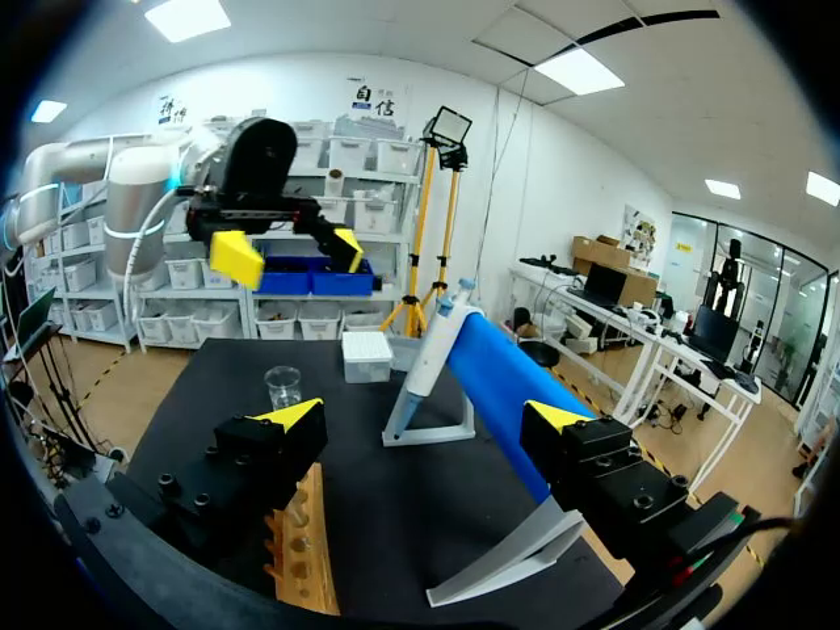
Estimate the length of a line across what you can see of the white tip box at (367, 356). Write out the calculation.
Real span: about 10.8 cm
Edges: (343, 356), (393, 356)
Span in the image = 393 - 343 = 50 px
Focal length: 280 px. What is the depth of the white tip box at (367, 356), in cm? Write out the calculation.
Distance = focal length * real span / span in the image = 280 * 10.8 / 50 = 60.5 cm
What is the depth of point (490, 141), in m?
2.29
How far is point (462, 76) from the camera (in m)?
1.97
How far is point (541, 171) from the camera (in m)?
2.56
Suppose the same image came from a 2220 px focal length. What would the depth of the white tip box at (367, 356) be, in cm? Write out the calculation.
Distance = focal length * real span / span in the image = 2220 * 10.8 / 50 = 479.5 cm
